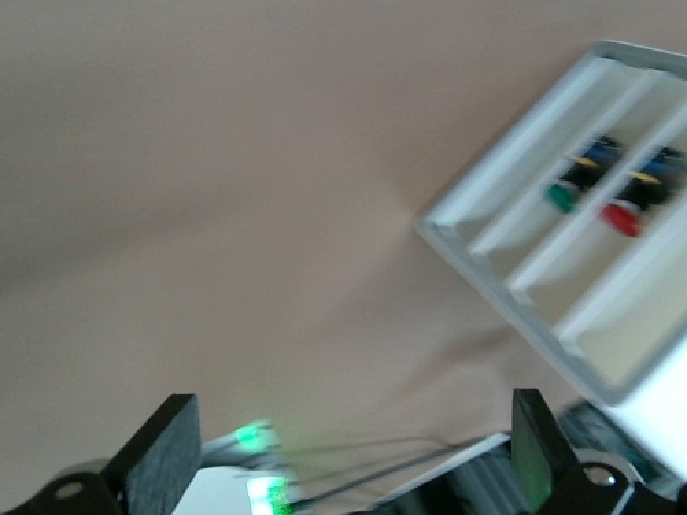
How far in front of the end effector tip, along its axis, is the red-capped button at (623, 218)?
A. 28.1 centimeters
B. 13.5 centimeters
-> A. 28.1 centimeters
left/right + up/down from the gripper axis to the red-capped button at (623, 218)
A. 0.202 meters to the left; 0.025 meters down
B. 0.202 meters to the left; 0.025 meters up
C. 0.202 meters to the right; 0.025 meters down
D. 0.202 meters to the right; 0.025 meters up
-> D. 0.202 meters to the right; 0.025 meters up
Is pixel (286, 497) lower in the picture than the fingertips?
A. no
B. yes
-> B. yes
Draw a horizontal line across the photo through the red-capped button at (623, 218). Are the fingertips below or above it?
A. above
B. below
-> B. below
